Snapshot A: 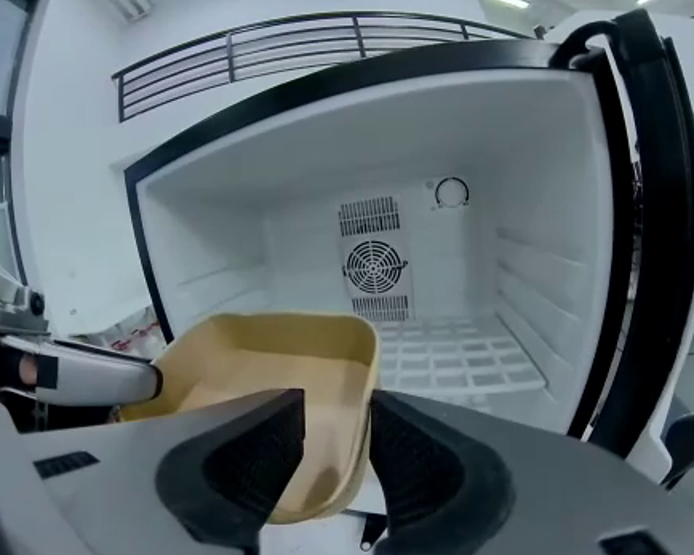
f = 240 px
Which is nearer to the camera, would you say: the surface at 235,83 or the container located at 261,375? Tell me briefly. The container located at 261,375 sits closer.
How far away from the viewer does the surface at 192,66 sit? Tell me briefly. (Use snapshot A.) The camera is 78.6 inches from the surface at 192,66.
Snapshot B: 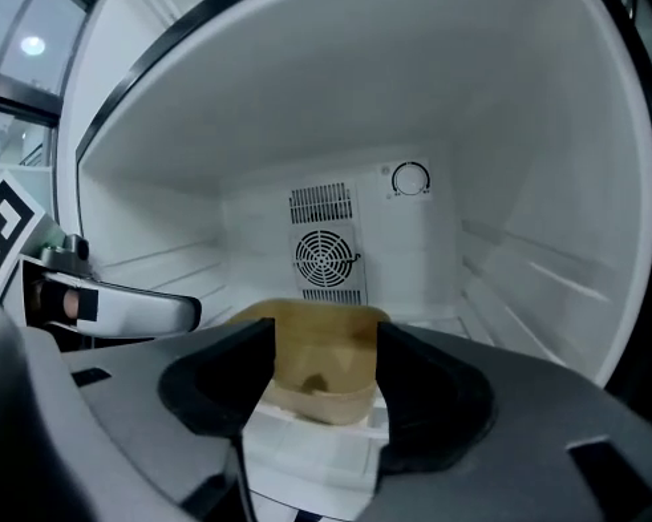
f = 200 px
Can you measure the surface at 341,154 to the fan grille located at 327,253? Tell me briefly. Approximately 5.0 inches.
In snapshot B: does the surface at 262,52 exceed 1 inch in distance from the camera Yes
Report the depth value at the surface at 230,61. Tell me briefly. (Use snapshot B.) Close to 2.3 inches.
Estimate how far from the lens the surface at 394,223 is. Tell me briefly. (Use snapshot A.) It's 13.5 inches away.
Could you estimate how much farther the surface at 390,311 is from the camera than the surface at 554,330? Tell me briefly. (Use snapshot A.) The surface at 390,311 is farther by 8.0 inches.
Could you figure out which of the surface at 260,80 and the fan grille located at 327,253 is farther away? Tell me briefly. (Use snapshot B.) I'd go with the fan grille located at 327,253.
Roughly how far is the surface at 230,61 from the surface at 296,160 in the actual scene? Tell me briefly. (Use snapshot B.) Best guess: 7.3 inches.
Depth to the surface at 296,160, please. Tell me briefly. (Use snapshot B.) I'd say 9.5 inches.
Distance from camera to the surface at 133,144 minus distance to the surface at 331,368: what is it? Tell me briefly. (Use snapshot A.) 74.3 inches more distance.
